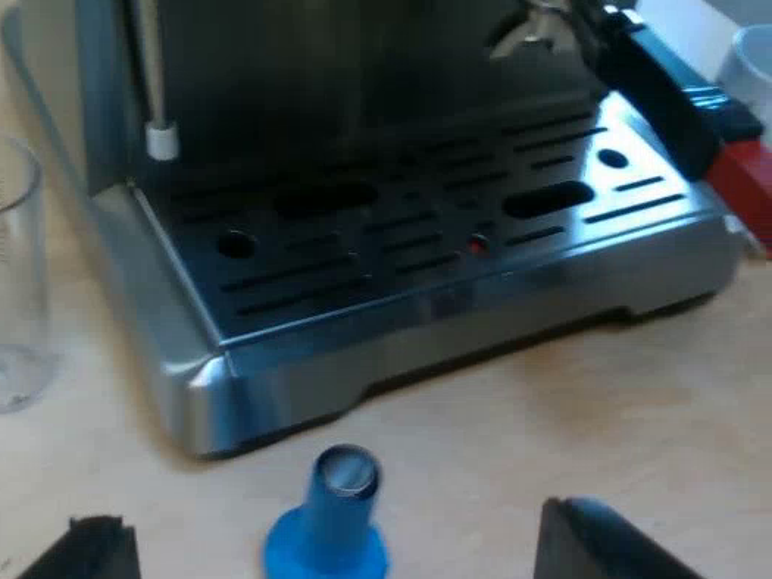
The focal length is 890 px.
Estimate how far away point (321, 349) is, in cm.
37.4
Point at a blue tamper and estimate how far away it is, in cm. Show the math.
Position in the image: (328, 537)
Opposite edges: (265, 539), (378, 530)
Span in the image = √((378 - 265)² + (539 - 530)²) = 113 px
True span ≈ 4.5 cm
Depth = focal length × true span / span in the image = 890 × 4.5 / 113 = 35.4 cm
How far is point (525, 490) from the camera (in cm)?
40.5
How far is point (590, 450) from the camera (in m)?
0.425
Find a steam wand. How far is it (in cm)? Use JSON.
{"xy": [155, 88], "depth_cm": 37.9}
